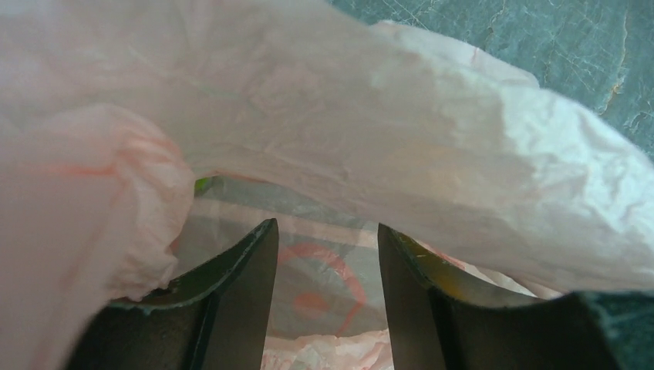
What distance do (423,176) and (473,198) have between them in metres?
0.034

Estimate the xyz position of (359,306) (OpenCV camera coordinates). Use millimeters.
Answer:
(17, 76, 211)

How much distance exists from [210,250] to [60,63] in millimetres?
129

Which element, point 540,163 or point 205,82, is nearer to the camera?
point 205,82

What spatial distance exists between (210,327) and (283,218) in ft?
0.456

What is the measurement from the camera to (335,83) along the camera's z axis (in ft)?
0.691

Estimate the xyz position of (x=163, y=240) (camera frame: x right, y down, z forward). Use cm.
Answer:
(-9.2, 3.0, 18.2)

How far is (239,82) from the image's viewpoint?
0.200 metres

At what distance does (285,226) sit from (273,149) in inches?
1.86

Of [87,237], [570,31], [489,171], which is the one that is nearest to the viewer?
[87,237]

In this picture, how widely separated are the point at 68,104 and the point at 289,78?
121 millimetres

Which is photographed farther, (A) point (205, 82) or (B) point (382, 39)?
(B) point (382, 39)

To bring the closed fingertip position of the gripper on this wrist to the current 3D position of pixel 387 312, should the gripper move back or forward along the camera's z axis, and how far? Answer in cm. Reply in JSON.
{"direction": "back", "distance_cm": 2.5}

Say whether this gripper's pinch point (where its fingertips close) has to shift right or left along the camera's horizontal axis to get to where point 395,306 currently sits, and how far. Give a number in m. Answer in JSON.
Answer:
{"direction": "right", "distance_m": 0.023}

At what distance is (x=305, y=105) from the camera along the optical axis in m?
0.207

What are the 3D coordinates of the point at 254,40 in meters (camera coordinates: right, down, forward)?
(-0.047, -0.089, 0.202)

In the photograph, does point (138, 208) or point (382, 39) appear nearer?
point (138, 208)

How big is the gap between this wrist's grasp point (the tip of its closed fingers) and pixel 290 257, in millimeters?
64

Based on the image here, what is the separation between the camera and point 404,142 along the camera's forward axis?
215mm

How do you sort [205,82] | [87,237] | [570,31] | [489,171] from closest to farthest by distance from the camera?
[87,237] < [205,82] < [489,171] < [570,31]

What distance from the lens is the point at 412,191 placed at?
8.16 inches

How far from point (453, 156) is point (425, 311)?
6.30 inches

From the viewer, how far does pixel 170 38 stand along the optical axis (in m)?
0.193

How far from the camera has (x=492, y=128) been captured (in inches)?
8.81

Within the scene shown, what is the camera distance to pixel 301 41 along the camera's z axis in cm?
20.9

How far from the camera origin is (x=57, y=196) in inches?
6.53

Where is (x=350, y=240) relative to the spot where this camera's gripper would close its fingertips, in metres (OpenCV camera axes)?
(0.014, 0.016, 0.064)
